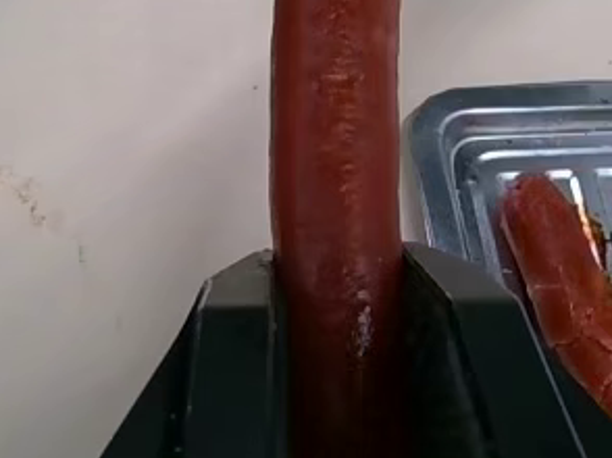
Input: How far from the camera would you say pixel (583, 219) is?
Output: Maybe 20 centimetres.
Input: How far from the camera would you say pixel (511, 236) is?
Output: Maybe 19 centimetres.
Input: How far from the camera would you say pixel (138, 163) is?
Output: Maybe 20 centimetres.
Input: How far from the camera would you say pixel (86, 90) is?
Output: Maybe 20 centimetres.
